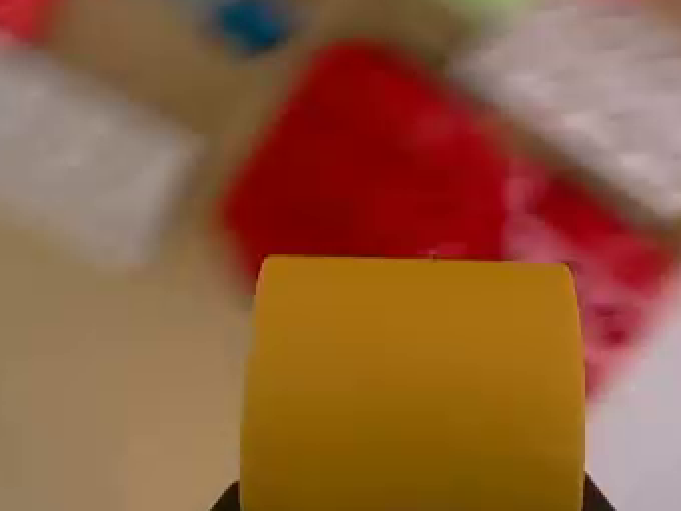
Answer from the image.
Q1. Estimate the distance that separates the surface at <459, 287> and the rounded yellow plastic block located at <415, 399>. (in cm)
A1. 1.4 centimeters

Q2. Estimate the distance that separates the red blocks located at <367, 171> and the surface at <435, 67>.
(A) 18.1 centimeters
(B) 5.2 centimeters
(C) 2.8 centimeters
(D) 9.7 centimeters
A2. C

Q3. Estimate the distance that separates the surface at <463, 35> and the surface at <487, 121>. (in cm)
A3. 2.0 centimeters

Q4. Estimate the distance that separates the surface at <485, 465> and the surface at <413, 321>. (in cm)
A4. 1.6 centimeters

